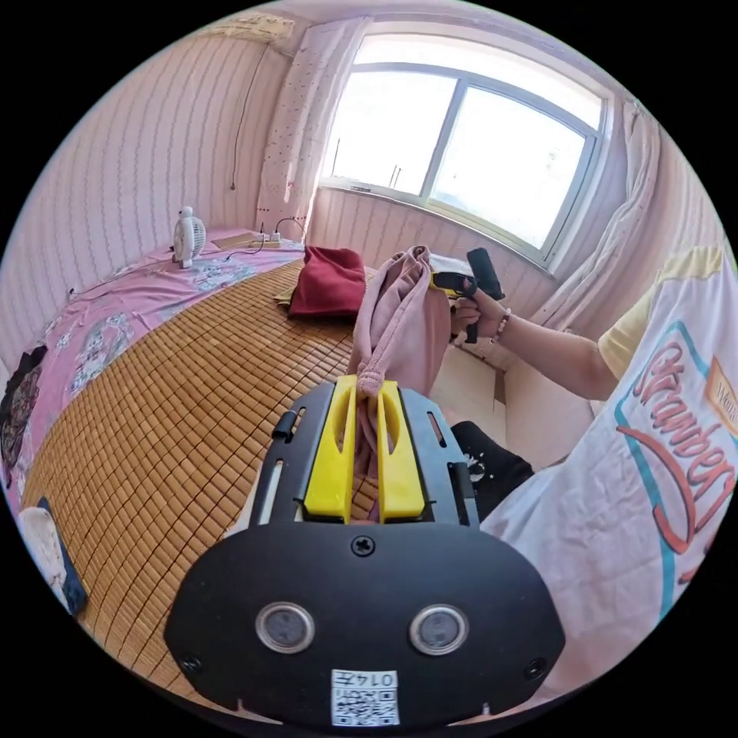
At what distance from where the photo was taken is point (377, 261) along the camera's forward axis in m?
1.925

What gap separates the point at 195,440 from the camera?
14.73 inches

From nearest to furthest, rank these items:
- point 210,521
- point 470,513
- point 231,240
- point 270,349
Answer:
point 470,513
point 210,521
point 270,349
point 231,240

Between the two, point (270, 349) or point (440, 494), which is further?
point (270, 349)

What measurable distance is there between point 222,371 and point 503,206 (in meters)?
2.251

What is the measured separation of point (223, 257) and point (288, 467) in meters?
1.638

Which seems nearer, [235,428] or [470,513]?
[470,513]

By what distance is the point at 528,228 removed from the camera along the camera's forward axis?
4.285 ft

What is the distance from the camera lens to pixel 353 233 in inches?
72.24

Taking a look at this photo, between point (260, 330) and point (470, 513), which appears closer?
point (470, 513)

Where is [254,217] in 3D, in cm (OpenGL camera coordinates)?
(-133.0, 179.6, -182.8)

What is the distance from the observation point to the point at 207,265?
993mm

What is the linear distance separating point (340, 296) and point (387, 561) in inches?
30.52

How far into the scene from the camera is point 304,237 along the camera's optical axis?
1817 mm

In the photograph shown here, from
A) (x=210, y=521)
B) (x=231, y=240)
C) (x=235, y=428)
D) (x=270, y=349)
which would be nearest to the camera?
(x=210, y=521)

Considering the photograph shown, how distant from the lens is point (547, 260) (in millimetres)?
1343

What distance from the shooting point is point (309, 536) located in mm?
47

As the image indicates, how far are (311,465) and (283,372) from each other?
0.548 m

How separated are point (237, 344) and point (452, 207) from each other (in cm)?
192.1

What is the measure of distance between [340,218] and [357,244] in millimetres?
323

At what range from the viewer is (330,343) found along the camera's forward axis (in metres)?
0.694

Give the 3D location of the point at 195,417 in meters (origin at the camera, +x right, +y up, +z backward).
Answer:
(-0.425, -0.095, -0.411)

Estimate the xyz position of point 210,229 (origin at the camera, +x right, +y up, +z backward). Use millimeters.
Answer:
(-1638, 1488, -1495)
